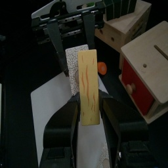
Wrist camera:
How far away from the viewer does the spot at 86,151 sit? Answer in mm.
Maybe 289 mm.
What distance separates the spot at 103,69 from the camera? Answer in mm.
It's 397 mm away.
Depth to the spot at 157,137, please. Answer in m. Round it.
Estimated at 0.28 m.
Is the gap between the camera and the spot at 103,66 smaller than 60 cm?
yes
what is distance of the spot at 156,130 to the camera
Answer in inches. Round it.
I'd estimate 12 in.
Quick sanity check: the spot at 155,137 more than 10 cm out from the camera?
yes
